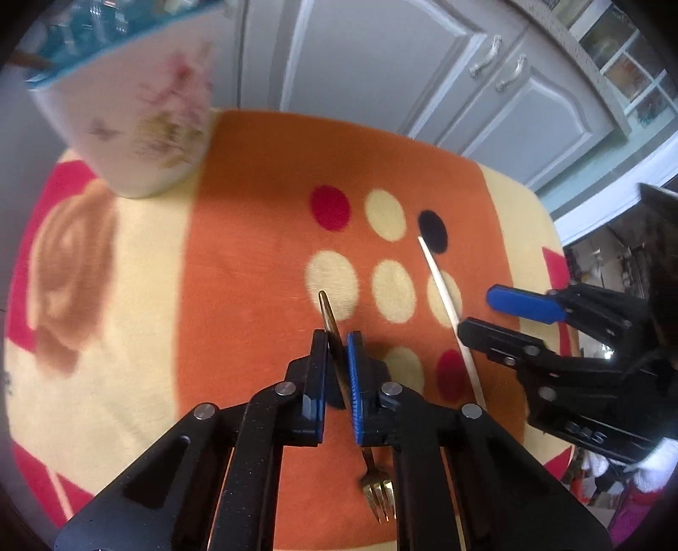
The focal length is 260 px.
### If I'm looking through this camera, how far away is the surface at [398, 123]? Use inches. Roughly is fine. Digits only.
19

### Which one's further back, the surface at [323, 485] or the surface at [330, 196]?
surface at [330, 196]

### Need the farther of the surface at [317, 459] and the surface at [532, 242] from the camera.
surface at [532, 242]

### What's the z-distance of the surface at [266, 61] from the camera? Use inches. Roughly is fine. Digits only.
13

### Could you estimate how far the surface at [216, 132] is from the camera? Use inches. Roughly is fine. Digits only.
7

